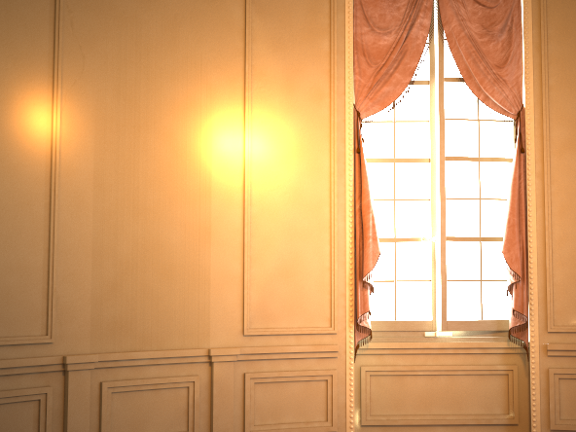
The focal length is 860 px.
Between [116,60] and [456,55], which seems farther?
[456,55]

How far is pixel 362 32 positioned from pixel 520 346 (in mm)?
2688

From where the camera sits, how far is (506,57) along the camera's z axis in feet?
21.2

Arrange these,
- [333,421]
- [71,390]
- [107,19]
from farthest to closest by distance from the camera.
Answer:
[333,421]
[107,19]
[71,390]

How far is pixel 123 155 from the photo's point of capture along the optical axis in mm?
5844

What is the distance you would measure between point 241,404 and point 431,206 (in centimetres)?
207

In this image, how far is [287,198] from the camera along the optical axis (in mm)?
6351

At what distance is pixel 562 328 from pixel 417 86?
85.8 inches

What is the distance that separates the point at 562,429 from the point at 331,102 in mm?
2947

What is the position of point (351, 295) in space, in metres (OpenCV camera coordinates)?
(0.47, 0.59, 6.37)

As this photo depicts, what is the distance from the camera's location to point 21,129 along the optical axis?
5390mm

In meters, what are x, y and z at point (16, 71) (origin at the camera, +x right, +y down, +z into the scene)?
(-1.63, -0.87, 5.38)

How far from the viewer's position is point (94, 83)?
5753mm

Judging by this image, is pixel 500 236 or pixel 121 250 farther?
pixel 500 236

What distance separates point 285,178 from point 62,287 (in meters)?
1.77

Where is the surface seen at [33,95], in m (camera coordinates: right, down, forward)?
(-1.55, -0.73, 5.46)

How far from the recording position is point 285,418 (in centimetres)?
620

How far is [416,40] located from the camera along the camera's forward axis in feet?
21.5

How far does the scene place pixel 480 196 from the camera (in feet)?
21.6

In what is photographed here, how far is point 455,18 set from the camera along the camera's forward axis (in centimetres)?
657

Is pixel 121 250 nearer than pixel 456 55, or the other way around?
pixel 121 250

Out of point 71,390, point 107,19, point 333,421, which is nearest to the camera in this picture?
point 71,390

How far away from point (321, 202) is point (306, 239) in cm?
30
